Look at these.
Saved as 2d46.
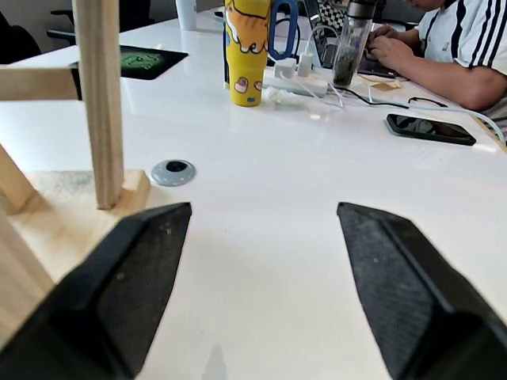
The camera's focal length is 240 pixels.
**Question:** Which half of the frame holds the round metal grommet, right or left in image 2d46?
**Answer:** Left

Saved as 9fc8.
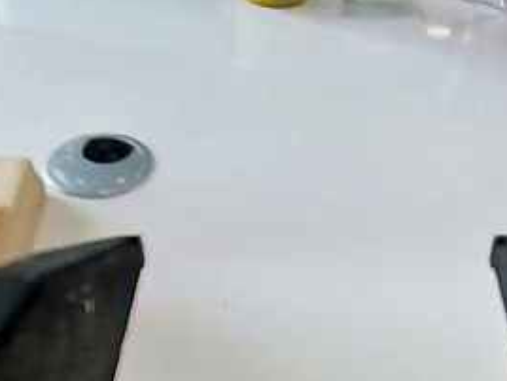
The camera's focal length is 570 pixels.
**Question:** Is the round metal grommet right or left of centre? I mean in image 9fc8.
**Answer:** Left

